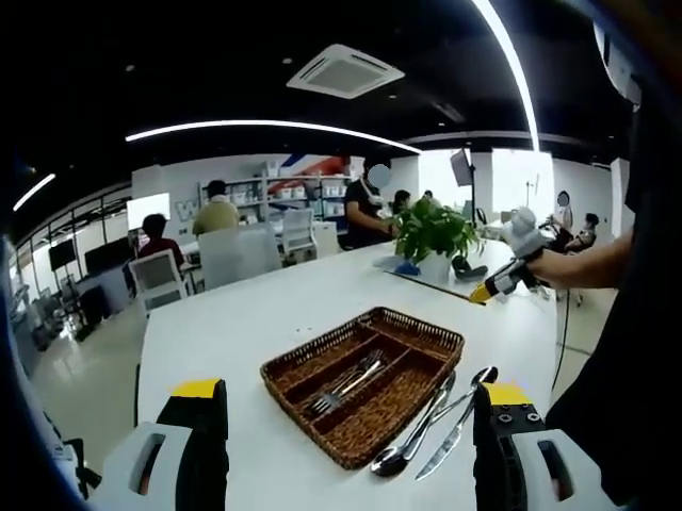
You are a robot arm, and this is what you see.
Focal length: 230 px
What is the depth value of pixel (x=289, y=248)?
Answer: approximately 105.7 inches
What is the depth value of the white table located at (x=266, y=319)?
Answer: approximately 25.1 inches
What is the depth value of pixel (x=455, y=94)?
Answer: approximately 85.2 inches
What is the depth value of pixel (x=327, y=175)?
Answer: approximately 191.3 inches
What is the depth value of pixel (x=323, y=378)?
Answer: approximately 14.9 inches
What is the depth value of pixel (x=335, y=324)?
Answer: approximately 24.1 inches
